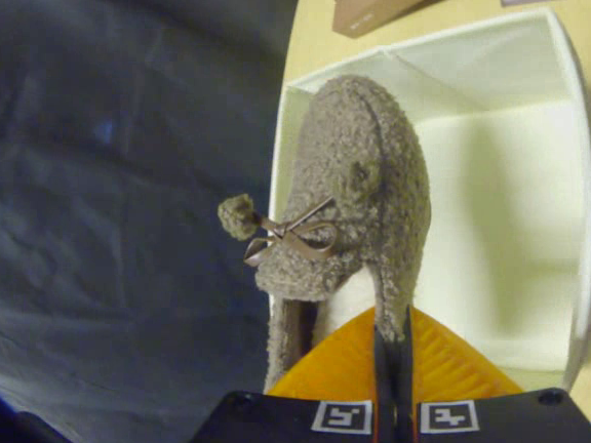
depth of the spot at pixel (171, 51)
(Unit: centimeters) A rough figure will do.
60 cm, roughly.
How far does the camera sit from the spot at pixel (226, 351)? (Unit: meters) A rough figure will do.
About 0.74 m from the camera.
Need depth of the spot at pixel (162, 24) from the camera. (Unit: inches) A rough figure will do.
It's 22 in away.
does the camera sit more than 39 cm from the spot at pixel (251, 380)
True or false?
true
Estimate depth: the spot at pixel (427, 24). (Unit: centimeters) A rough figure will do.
Somewhere near 32 cm.
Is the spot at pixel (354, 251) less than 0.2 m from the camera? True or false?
true
